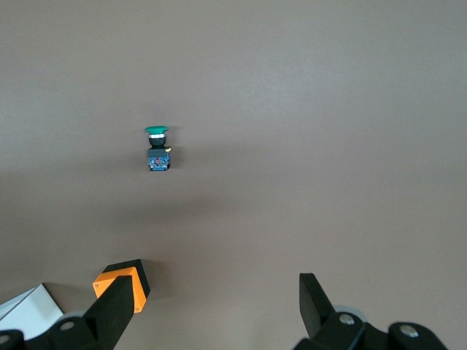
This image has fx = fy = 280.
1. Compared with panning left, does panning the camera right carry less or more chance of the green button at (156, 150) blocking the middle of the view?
less
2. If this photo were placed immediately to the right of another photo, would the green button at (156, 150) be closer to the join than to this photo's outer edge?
yes
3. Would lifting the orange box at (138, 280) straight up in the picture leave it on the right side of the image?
no
